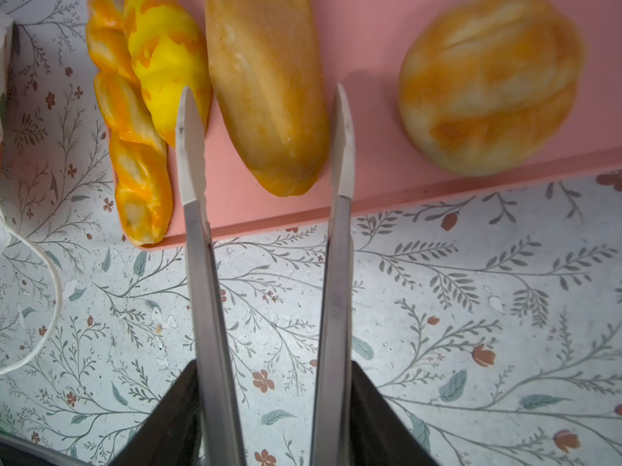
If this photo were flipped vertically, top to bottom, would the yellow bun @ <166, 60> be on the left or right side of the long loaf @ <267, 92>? left
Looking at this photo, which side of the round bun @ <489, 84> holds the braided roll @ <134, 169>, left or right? left
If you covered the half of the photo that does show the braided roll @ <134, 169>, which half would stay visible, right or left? right
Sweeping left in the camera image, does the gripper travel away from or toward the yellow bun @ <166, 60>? toward
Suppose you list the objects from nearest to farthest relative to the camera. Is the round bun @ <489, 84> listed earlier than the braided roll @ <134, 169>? yes
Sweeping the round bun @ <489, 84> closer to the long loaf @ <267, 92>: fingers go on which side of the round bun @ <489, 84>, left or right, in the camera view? right
